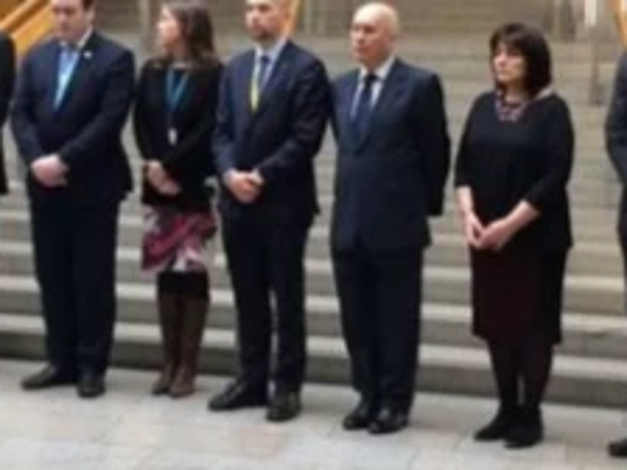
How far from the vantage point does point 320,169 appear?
30.0 feet

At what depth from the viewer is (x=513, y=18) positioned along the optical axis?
14491mm

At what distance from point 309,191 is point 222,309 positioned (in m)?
1.28

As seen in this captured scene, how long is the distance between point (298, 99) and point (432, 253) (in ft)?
6.29

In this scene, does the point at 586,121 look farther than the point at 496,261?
Yes

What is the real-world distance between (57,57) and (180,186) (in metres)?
0.76

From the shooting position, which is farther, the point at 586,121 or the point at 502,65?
the point at 586,121

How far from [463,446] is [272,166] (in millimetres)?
1207

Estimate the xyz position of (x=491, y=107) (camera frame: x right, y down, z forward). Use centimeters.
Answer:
(62, -45, 617)

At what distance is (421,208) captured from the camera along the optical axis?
6.22 meters

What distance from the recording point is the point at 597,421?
6628 mm

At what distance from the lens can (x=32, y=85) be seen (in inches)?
269

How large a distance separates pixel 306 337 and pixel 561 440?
1.22 m

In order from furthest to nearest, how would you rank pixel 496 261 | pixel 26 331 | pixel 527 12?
pixel 527 12 > pixel 26 331 > pixel 496 261

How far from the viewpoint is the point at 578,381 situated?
6876mm

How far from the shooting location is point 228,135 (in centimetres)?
647

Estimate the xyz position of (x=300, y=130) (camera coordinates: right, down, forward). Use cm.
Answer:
(-5, -39, 636)

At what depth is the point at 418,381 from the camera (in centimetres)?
703

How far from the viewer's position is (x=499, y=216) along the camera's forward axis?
609cm

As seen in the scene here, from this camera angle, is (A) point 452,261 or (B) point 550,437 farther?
(A) point 452,261

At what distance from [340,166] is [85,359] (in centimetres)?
132

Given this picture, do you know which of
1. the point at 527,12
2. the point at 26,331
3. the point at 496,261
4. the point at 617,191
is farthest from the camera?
the point at 527,12

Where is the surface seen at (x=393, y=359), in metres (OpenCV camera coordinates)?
(0.29, 0.45, 6.32)
